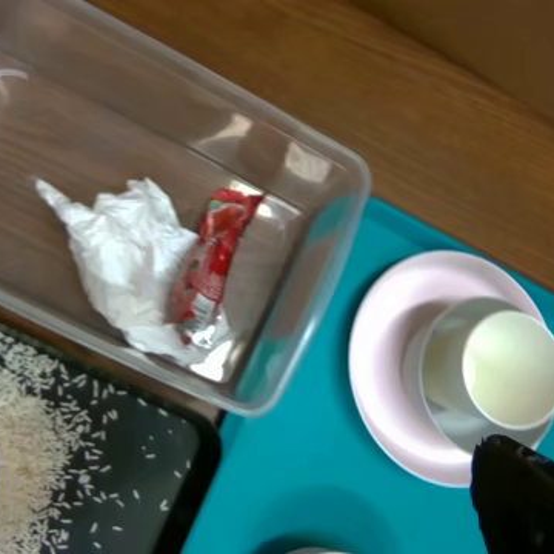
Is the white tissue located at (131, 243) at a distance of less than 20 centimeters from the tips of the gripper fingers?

Nope

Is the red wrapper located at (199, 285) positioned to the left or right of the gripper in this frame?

Left

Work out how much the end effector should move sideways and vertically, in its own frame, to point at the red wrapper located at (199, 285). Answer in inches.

1.0 inches left, 3.4 inches down

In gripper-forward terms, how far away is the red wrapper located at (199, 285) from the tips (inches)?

9.6 inches

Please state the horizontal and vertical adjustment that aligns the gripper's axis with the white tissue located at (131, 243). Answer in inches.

2.9 inches left, 2.3 inches down

